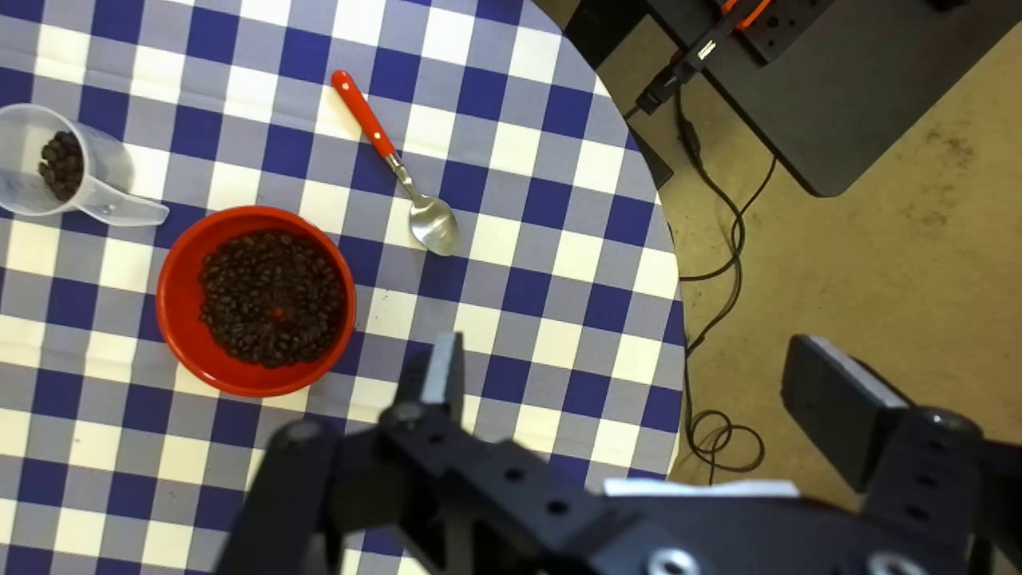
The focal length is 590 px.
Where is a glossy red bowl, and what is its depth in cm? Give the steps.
Location: (243, 378)
Edges: (256, 206), (256, 396)
Size in the image = 396 - 206 = 190 px
Physical size ≈ 16.0 cm
Depth = focal length · physical size / size in the image = 590 · 16.0 / 190 = 49.7 cm
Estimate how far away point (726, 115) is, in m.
1.34
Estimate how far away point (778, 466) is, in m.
1.46
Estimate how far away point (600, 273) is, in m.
0.57
